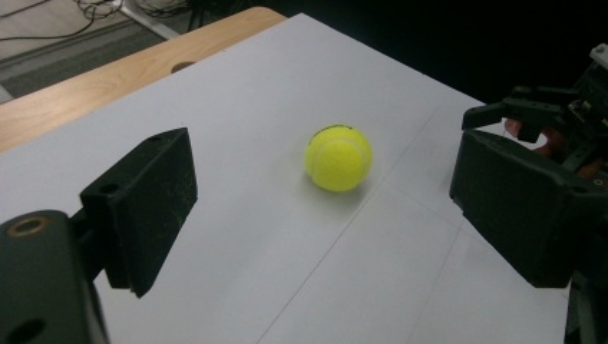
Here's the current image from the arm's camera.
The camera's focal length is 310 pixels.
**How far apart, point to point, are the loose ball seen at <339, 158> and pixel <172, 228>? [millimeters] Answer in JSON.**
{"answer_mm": 211}

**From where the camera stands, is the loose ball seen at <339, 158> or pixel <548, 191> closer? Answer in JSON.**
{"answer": "pixel <548, 191>"}

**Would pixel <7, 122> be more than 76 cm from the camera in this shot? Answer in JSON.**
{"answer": false}

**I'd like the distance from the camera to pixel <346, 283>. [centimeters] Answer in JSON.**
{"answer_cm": 26.6}

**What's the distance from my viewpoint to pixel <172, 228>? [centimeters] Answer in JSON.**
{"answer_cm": 8.6}

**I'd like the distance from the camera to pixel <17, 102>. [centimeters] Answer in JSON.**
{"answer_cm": 36.7}

